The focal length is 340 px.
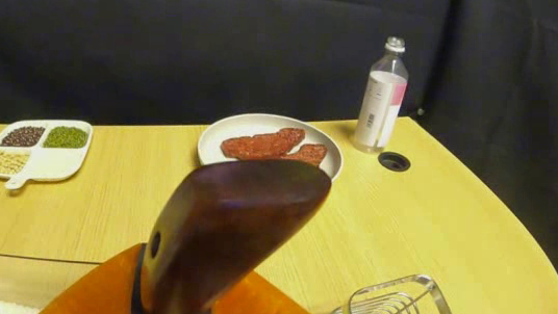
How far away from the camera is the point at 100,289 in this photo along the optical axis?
0.306 ft

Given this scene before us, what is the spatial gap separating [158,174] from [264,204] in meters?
0.384

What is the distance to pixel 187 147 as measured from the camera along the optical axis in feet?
1.590

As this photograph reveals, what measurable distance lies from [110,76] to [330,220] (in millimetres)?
471

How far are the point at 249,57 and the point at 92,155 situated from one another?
369mm

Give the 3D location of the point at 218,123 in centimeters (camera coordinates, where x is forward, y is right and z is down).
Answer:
(50.5, -9.4, -5.9)

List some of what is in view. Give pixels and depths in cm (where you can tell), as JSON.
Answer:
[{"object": "dark brown wooden spoon", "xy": [228, 216], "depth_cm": 6.3}, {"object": "small clear bottle", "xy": [382, 97]}]

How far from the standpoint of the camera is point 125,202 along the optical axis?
0.361 m

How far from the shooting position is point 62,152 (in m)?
0.387

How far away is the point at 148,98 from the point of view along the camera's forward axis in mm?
593

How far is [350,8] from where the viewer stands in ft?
2.120

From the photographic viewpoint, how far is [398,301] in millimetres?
298

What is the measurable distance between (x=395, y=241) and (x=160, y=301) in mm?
348

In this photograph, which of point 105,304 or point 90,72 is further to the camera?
point 90,72

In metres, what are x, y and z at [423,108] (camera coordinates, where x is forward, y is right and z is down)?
(0.942, 0.451, -0.139)

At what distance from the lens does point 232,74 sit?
632 mm

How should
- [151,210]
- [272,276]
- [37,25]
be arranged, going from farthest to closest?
1. [37,25]
2. [151,210]
3. [272,276]

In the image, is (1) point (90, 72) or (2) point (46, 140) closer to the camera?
(2) point (46, 140)
